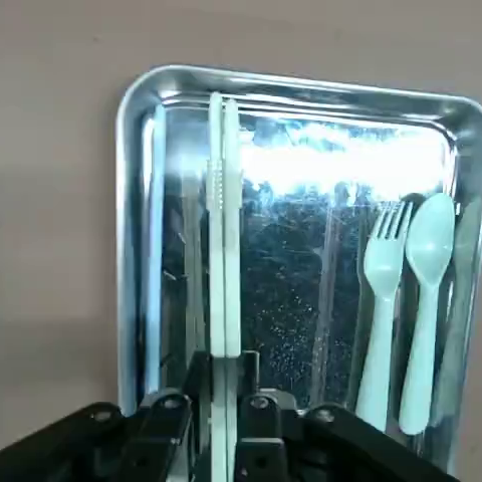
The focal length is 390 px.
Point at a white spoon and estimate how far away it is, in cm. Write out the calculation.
Pixel: (426, 302)
Edges: (416, 433), (433, 195)
Size in the image = sqrt((433 - 416)**2 + (433 - 195)**2) = 239 px
Physical size ~ 14.6 cm
Distance = focal length * physical size / size in the image = 390 * 14.6 / 239 = 23.8 cm
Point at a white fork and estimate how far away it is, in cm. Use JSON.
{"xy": [382, 302], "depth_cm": 22.8}
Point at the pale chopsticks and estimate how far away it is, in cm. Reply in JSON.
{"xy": [223, 252], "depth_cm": 14.1}
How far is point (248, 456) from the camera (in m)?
0.080
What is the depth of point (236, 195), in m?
0.139
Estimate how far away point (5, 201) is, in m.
0.184
